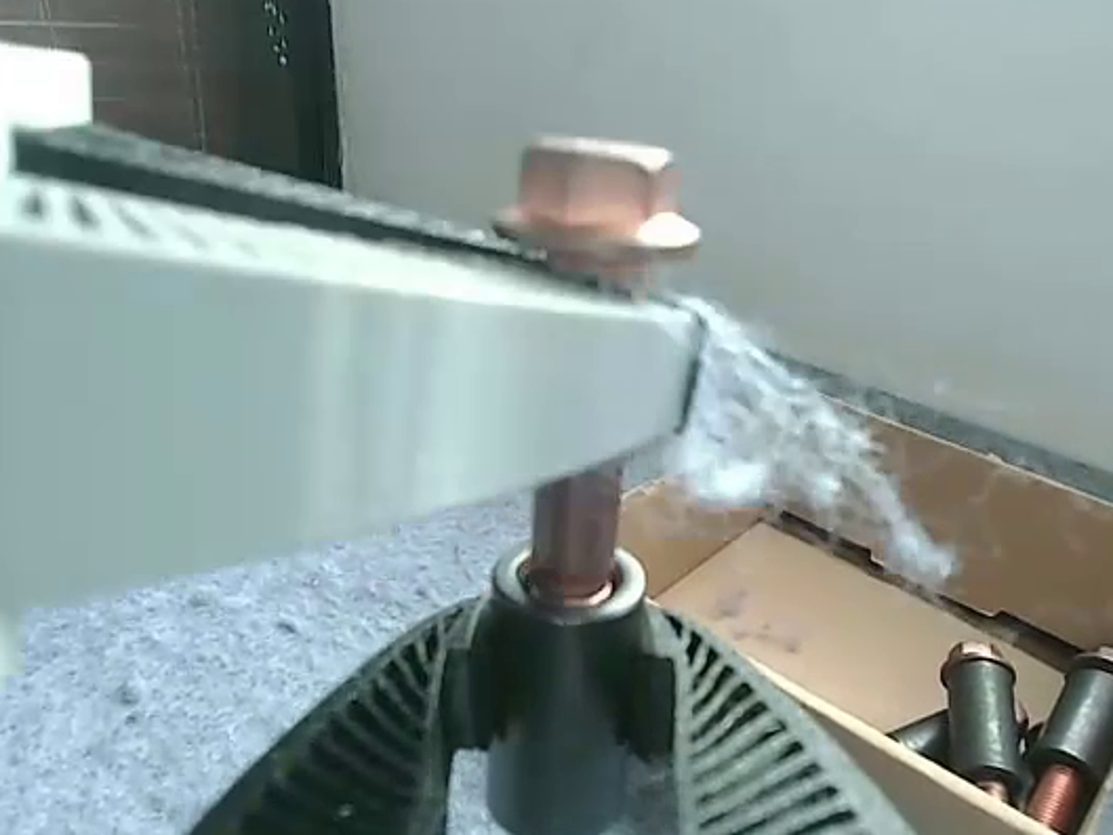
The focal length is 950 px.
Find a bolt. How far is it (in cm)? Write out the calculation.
Position in the image: (979, 680)
Endpoints: (950, 724), (1019, 718)
Span in the image = √((1019 - 950)² + (724 - 718)²) = 69 px
True span ≈ 1.8 cm
Distance = focal length × true span / span in the image = 950 × 1.8 / 69 = 24.8 cm
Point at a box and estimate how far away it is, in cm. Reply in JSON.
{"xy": [1067, 571], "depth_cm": 32.3}
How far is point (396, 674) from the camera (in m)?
0.106
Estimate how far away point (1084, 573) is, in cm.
32.0
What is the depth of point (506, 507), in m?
0.391
